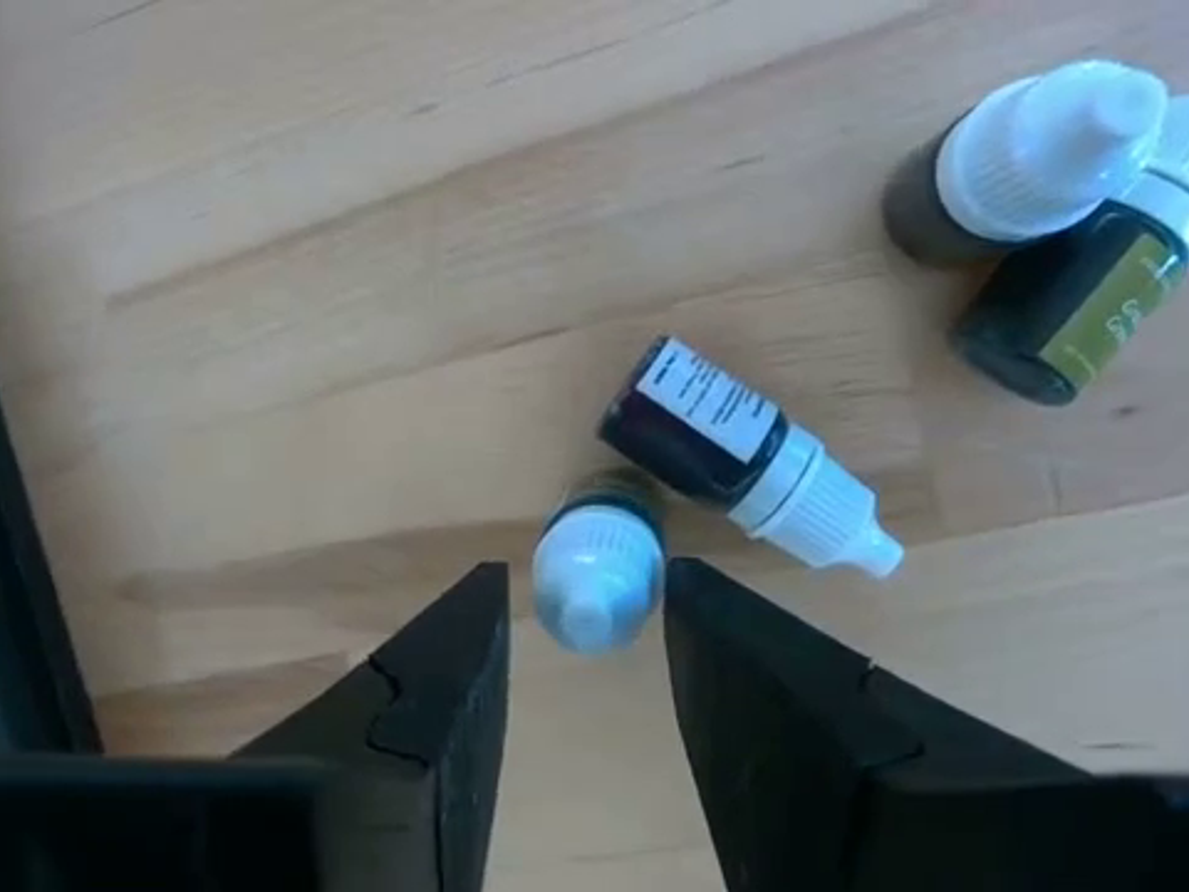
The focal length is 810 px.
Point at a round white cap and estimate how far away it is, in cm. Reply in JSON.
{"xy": [826, 531], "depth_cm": 11.5}
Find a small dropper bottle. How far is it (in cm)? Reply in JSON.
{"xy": [699, 432], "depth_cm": 11.5}
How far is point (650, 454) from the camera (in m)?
0.117
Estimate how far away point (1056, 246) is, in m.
0.105
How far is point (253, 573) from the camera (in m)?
0.151
